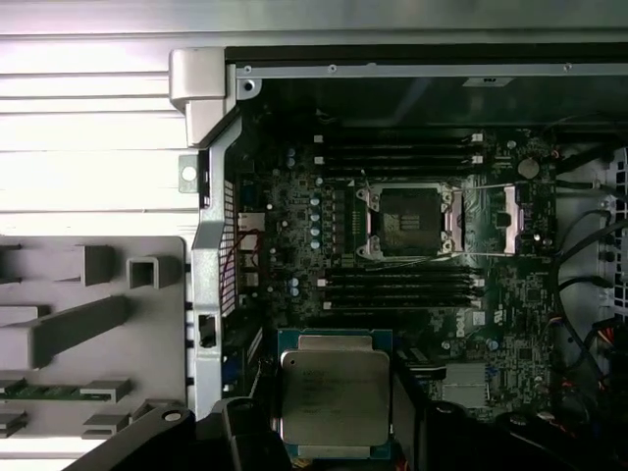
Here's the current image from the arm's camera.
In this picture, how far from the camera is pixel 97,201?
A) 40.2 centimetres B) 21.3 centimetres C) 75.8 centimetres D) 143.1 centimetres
A
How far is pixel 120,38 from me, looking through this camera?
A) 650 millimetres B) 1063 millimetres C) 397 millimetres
C
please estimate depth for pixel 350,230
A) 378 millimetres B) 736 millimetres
A
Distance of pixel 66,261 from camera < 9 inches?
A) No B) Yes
A
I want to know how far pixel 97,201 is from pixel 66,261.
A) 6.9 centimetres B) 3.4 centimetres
A
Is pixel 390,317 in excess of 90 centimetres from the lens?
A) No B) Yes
A
